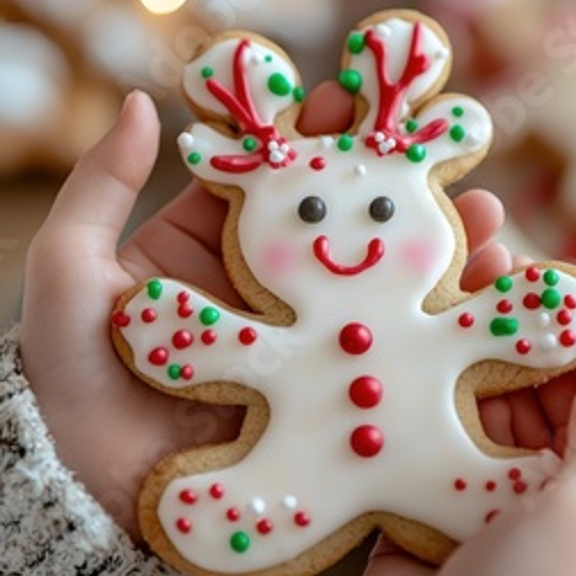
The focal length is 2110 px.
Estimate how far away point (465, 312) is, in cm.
46.9
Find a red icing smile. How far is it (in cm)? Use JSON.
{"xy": [348, 268], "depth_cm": 47.2}
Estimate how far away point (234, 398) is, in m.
0.472
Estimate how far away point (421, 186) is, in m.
0.481
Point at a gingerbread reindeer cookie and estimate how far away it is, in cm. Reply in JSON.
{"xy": [341, 318], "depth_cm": 47.0}
